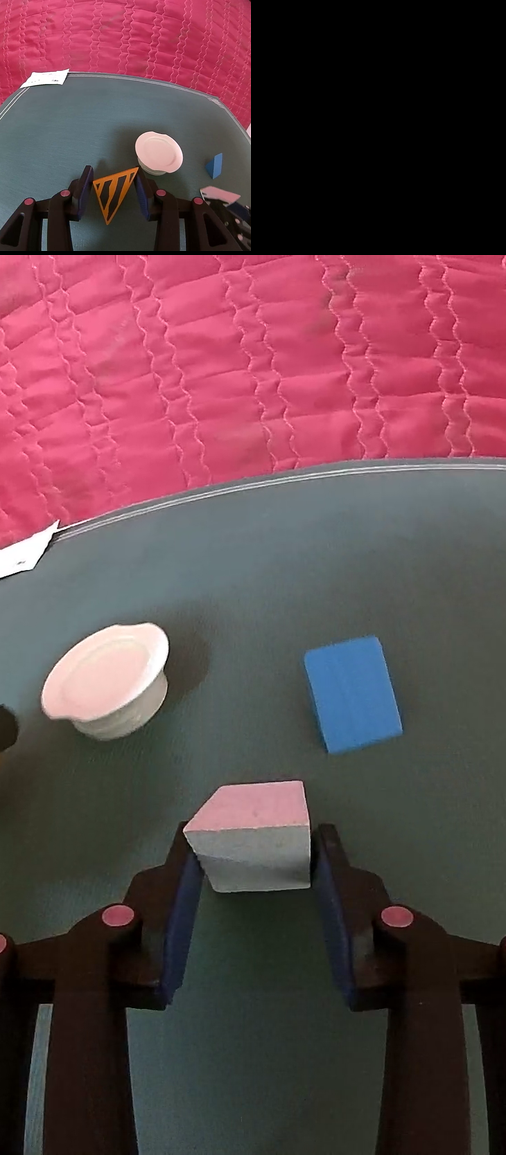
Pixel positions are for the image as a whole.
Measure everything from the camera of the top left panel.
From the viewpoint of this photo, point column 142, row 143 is 158 mm away.
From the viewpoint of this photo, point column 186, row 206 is 65 mm away.
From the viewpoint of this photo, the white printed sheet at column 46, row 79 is 311 mm away.
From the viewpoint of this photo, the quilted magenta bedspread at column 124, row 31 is 339 mm away.
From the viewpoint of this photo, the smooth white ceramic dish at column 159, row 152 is 151 mm away.
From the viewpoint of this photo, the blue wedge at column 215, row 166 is 156 mm away.
